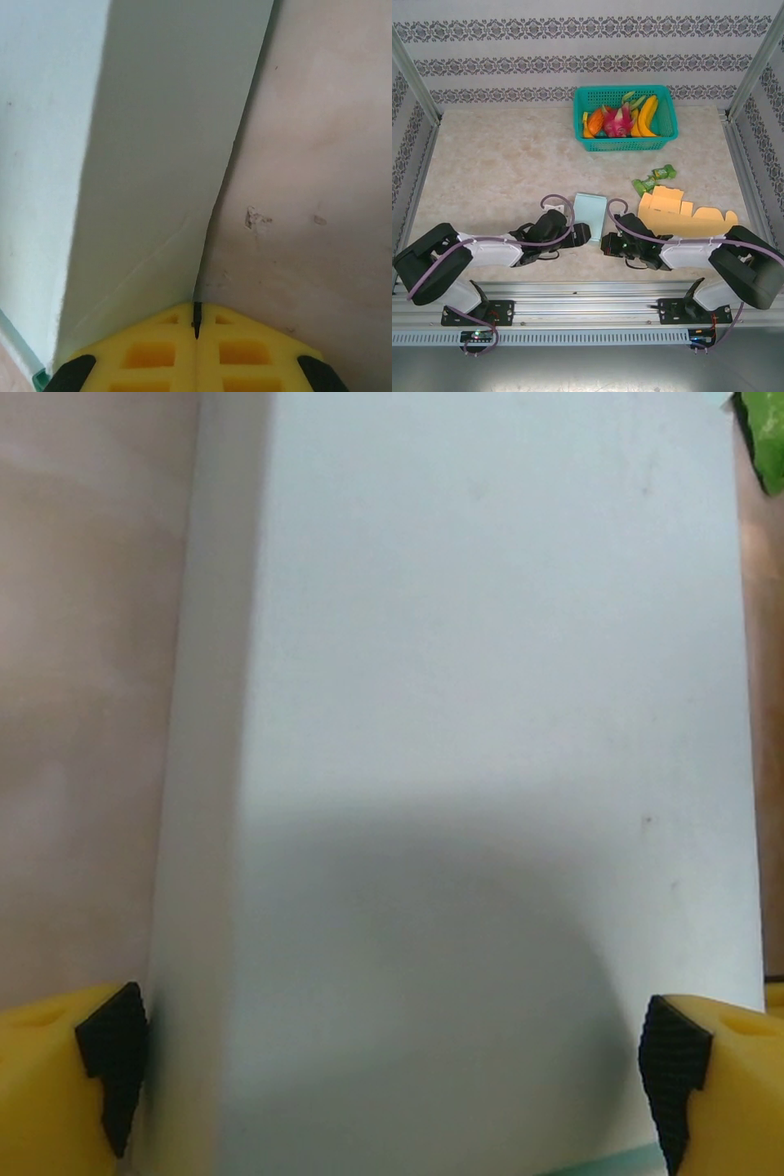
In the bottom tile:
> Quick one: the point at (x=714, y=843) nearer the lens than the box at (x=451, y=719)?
No
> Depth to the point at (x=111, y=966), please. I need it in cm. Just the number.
9.6
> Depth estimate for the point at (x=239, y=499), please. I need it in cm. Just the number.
8.7
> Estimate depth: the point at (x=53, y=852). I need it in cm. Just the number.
9.3
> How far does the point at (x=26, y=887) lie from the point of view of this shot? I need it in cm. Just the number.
9.1
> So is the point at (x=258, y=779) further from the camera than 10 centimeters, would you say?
No
